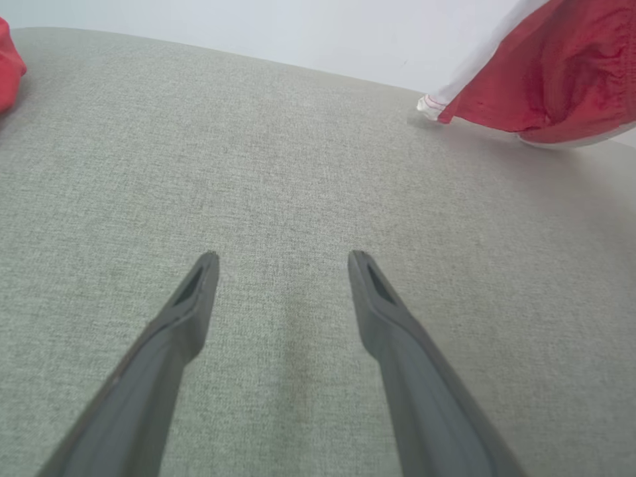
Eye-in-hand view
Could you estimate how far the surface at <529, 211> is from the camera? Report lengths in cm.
26.9
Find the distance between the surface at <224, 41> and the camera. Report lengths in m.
0.575
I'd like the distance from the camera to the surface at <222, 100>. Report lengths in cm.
27.3
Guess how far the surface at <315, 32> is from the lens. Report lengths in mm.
587
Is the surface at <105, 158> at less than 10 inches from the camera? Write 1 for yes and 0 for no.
1
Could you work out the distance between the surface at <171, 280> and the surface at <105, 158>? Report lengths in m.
0.102
